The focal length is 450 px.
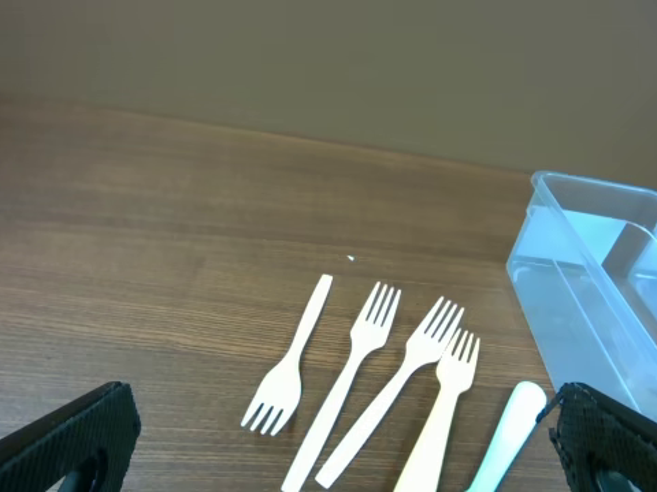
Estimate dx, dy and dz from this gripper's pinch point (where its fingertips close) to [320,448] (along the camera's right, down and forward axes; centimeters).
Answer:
(-0.8, 8.5, 16.3)

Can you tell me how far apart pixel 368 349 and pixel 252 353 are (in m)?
0.082

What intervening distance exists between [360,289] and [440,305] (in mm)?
69

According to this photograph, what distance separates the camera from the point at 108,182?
1.494 ft

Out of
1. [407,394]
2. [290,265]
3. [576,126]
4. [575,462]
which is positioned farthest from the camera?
[576,126]

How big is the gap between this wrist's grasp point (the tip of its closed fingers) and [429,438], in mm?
195

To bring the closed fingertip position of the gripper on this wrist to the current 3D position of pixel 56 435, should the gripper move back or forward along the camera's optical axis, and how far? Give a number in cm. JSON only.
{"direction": "back", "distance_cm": 2.2}

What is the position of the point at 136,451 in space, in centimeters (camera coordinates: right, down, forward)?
(-10.4, 11.2, 24.3)

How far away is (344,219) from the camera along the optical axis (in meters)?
0.461

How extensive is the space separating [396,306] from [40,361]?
0.249 m

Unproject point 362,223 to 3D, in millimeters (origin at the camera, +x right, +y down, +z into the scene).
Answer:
(35, -23, 461)

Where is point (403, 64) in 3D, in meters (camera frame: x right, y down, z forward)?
(0.094, -0.227, 0.553)

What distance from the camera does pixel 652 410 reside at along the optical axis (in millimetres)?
224

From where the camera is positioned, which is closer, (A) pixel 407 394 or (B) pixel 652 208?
(A) pixel 407 394

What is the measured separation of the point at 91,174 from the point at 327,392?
1.121 feet

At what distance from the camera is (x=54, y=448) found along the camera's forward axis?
2.83 inches

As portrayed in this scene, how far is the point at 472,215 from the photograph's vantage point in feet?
1.668

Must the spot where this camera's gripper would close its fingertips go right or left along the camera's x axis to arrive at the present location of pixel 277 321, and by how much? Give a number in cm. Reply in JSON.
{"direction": "left", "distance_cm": 4.1}

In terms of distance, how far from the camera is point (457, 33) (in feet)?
1.737

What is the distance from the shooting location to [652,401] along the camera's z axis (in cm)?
22.5

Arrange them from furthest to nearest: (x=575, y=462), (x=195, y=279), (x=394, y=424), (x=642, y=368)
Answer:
(x=195, y=279)
(x=394, y=424)
(x=642, y=368)
(x=575, y=462)

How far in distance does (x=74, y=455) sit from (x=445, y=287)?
351 mm

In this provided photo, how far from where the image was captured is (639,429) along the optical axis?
68mm

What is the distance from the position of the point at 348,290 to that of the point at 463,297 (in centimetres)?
10.3

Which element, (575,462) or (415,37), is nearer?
(575,462)

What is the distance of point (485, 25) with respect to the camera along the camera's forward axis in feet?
1.714

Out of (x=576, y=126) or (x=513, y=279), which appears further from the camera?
(x=576, y=126)
